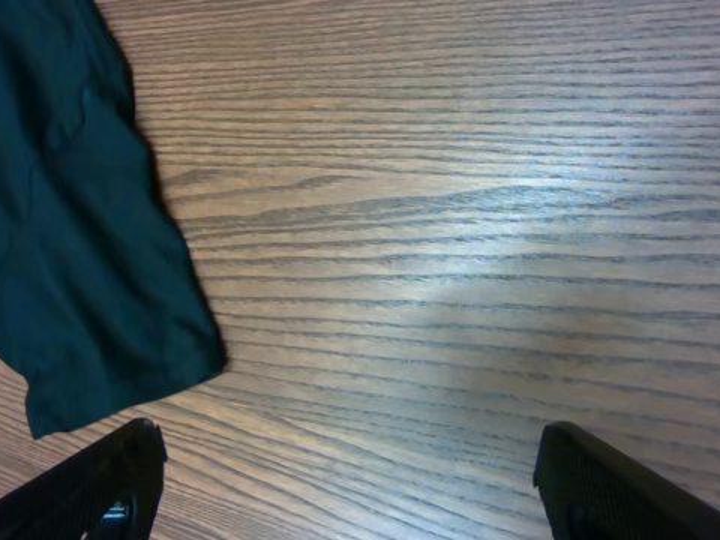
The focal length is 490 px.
Measured from the camera, the spot at pixel <581, 32> is 18.9 centimeters away.
The camera sees the spot at pixel <206, 284> at a depth of 25.4 centimeters.
Along the camera's viewing axis, the spot at pixel <413, 89> is 21.3 centimeters out.
By my estimate, the spot at pixel <314, 255> is 23.2 centimeters from the camera.
